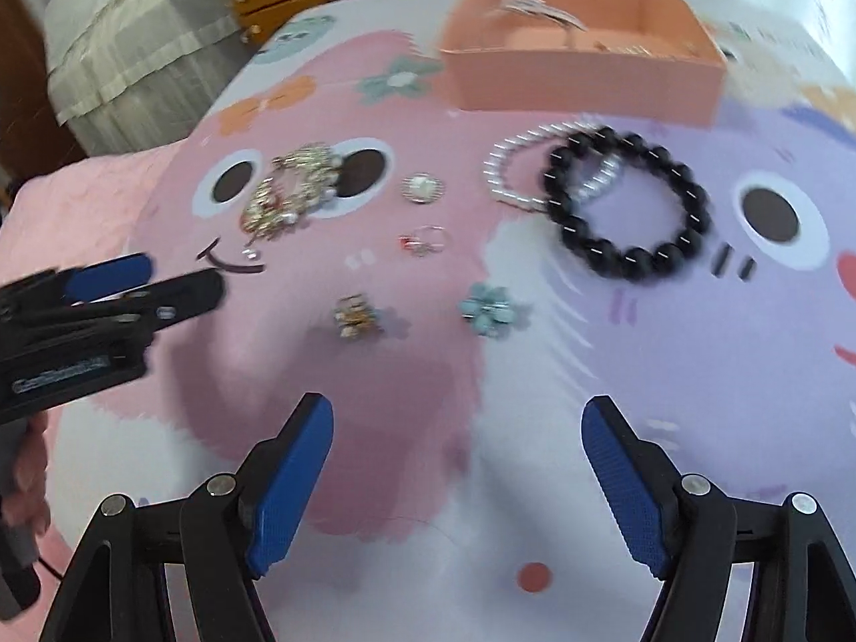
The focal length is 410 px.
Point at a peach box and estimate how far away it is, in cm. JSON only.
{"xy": [580, 61], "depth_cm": 19.9}
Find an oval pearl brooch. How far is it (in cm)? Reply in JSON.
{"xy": [420, 188], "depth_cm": 22.0}
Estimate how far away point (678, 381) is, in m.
0.151
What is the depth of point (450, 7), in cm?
35.0
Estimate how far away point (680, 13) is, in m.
0.221
